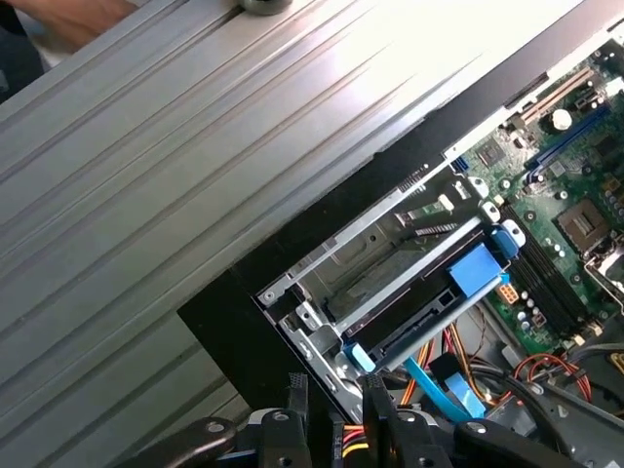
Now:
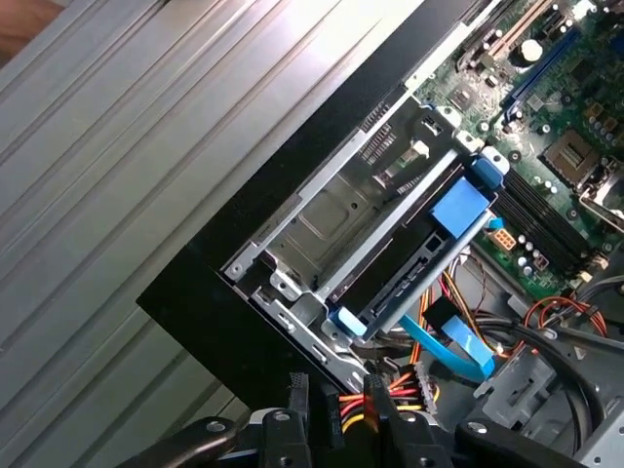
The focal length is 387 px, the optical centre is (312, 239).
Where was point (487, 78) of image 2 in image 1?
[516, 139]
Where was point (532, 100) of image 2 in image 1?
[555, 166]
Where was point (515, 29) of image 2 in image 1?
[549, 98]
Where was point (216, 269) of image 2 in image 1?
[252, 294]
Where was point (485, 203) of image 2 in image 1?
[497, 269]
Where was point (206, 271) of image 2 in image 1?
[243, 295]
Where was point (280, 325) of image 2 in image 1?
[300, 352]
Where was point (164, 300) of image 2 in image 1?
[202, 314]
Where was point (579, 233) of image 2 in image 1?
[579, 298]
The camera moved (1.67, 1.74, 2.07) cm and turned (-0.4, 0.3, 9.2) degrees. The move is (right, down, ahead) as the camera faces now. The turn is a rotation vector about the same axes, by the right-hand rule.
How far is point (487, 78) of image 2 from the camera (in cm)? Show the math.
Match in image 1: (516, 139)
Lens distortion: small
Without the rotation = (516, 139) rotated by (0.4, -0.3, -9.2) degrees = (495, 105)
Disparity in y = 105 - 78 = 27 px
Pixels from centre = 105 - 239 = -134 px
Depth = (focal length * move down - pixels from centre * move ahead) / disparity = (387 * 1.74 - (-134) * 2.07) / 27 = (673.38 - (-277.38)) / 27 = 950.76 / 27 = 35.2 cm
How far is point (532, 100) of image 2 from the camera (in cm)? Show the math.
Match in image 1: (555, 166)
Lens distortion: small
Without the rotation = (555, 166) rotated by (0.4, -0.3, -9.2) degrees = (538, 126)
Disparity in y = 126 - 100 = 26 px
Pixels from centre = 126 - 239 = -113 px
Depth = (focal length * move down - pixels from centre * move ahead) / disparity = (387 * 1.74 - (-113) * 2.07) / 26 = (673.38 - (-233.91)) / 26 = 907.29 / 26 = 34.9 cm
